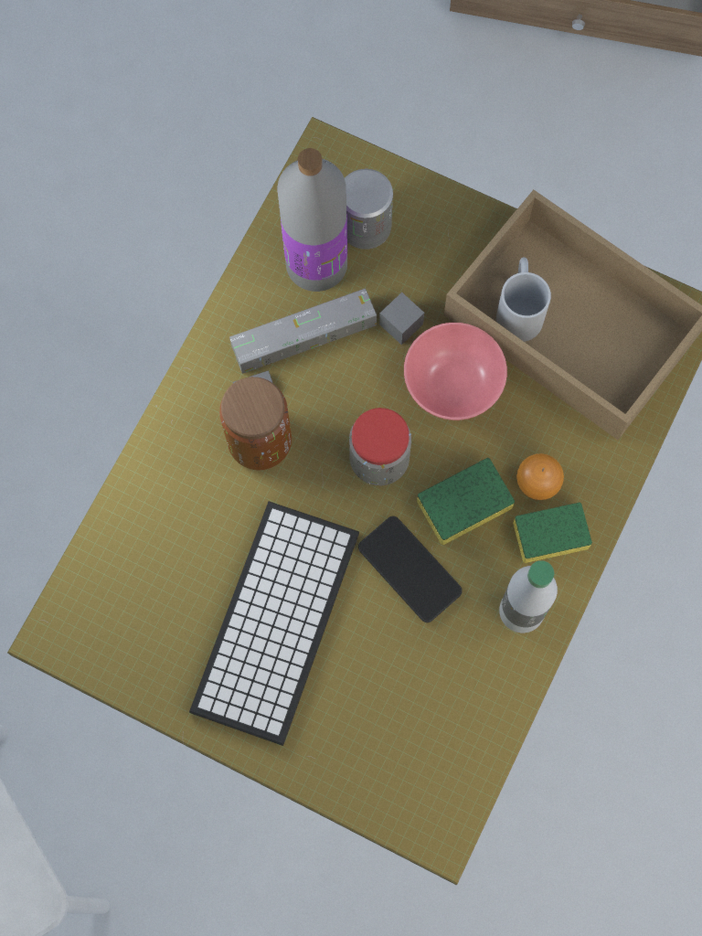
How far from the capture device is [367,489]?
2.092 meters

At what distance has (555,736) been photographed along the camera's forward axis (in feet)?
9.636

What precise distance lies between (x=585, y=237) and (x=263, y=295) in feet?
1.500

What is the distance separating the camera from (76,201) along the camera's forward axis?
3.261 metres

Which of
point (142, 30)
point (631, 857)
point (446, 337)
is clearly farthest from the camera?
point (142, 30)

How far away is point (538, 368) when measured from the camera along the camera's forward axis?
2090mm

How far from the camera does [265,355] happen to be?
2.107 metres

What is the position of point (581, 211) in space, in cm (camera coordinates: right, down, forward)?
(48.8, -54.2, 324.8)

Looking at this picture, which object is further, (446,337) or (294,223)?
(446,337)

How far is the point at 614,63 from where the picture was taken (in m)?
3.348

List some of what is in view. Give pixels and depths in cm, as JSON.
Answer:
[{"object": "sponge", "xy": [465, 501], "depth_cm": 205.2}, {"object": "phone", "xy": [409, 569], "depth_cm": 205.2}]

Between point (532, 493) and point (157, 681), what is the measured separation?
1.821 feet

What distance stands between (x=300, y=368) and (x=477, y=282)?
0.920 ft

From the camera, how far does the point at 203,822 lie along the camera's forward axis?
2895 millimetres

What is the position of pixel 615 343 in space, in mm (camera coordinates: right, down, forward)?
(370, -174, 2147)

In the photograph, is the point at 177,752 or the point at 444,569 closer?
the point at 444,569

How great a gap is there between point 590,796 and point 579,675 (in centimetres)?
22.9

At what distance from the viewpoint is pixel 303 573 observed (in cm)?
204.2
